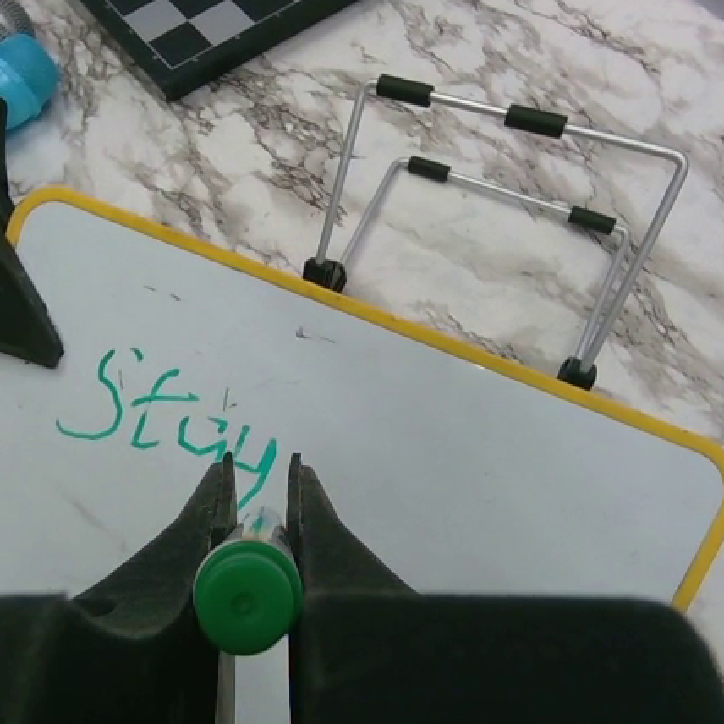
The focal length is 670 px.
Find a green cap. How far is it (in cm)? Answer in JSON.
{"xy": [246, 592], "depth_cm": 7.0}
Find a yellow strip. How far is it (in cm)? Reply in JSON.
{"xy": [460, 349], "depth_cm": 24.9}
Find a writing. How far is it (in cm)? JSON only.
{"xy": [200, 433], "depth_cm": 26.7}
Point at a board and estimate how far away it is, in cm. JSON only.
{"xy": [489, 476], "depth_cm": 24.8}
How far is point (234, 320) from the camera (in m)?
0.261
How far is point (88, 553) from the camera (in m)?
0.271
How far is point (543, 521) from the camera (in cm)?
24.3
